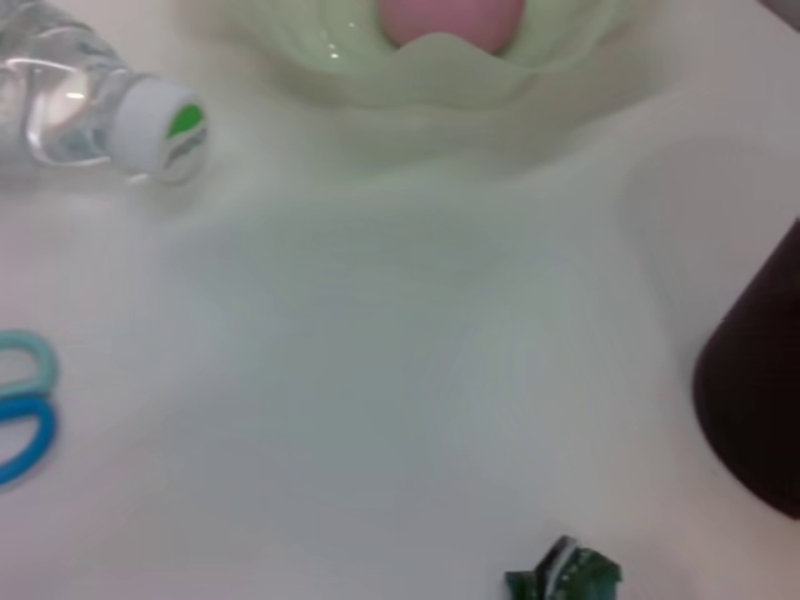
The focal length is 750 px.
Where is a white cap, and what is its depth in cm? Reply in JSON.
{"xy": [159, 128], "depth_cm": 24.6}
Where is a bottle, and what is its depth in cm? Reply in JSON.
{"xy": [76, 106], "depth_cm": 25.3}
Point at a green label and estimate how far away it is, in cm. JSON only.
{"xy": [190, 118], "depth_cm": 25.5}
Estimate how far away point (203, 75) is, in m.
0.321
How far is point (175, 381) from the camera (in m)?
0.240
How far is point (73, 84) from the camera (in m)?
0.252
